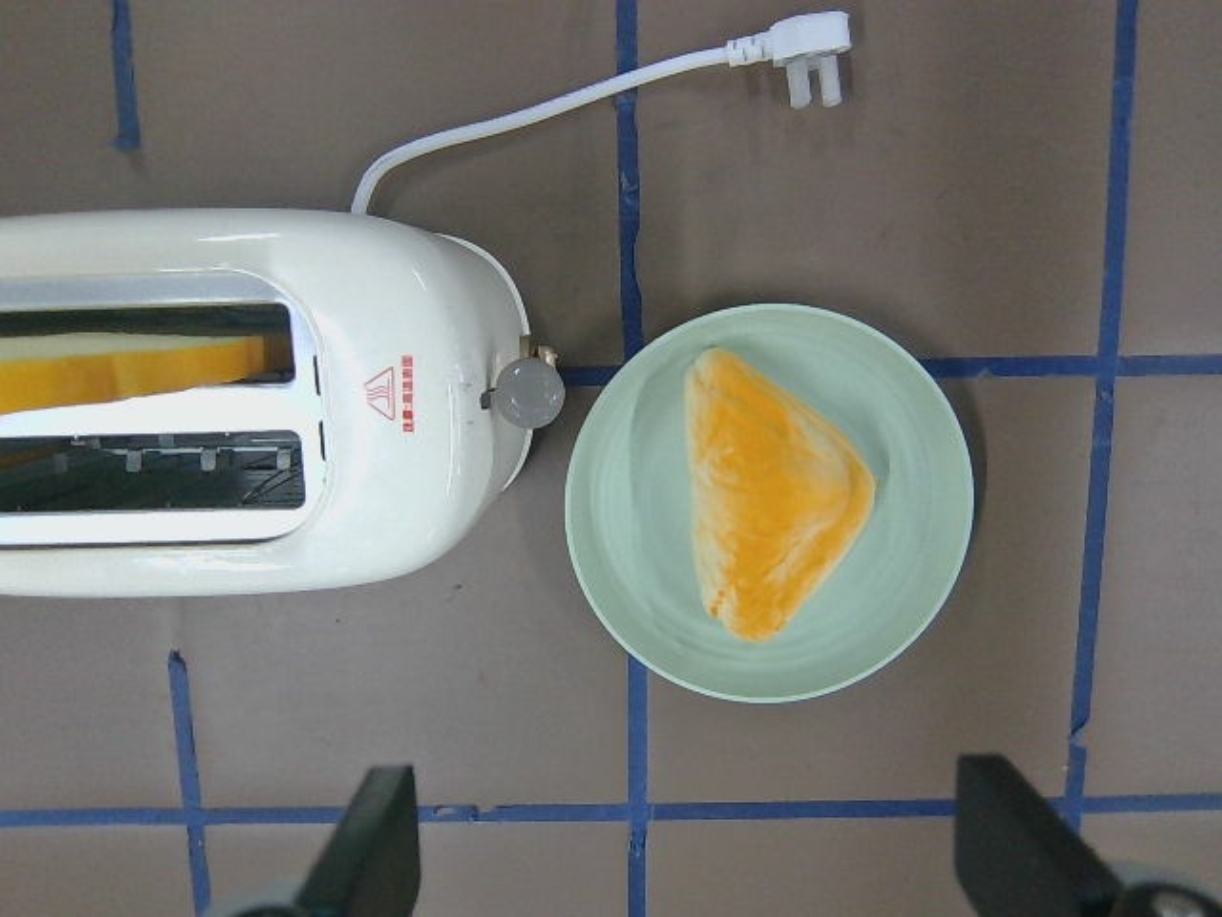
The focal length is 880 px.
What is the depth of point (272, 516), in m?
0.298
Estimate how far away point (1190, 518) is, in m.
0.456
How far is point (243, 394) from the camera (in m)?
0.292
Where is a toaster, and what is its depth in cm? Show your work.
Position in the image: (333, 469)
Opposite edges: (266, 211), (266, 591)
Size in pixels = 591 - 211 = 380 px
Actual size ≈ 12.6 cm
Distance from the camera = focal length × actual size / size in pixels = 880 × 12.6 / 380 = 29.2 cm
